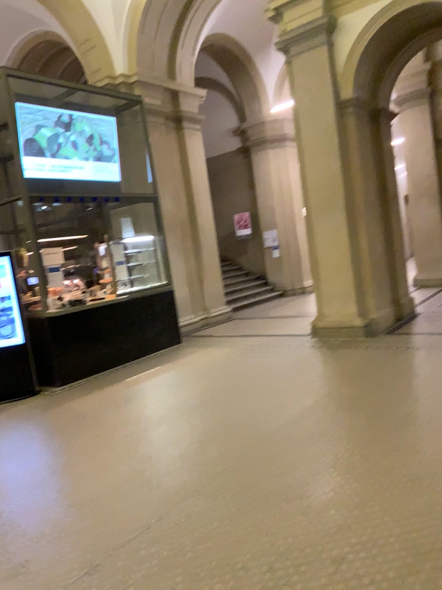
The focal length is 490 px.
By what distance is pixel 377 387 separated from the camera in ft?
14.6

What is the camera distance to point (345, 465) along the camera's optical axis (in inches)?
121

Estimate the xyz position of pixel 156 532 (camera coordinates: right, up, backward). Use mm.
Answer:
(-338, -1299, -2607)

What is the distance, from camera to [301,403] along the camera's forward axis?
4355 millimetres

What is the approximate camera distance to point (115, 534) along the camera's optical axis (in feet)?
8.66

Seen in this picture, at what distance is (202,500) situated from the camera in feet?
9.50

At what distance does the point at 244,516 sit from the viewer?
8.70 feet

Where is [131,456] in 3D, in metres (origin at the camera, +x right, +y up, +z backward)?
(-0.67, -1.26, -3.67)

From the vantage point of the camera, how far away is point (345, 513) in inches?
99.9

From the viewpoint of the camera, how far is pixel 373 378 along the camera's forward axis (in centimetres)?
472

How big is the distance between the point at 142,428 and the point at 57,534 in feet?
4.99

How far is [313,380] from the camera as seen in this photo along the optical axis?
4.97 meters

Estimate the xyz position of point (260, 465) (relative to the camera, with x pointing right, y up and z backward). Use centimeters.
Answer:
(27, -117, -324)

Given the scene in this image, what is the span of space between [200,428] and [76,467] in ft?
3.31

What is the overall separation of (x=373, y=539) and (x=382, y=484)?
54cm
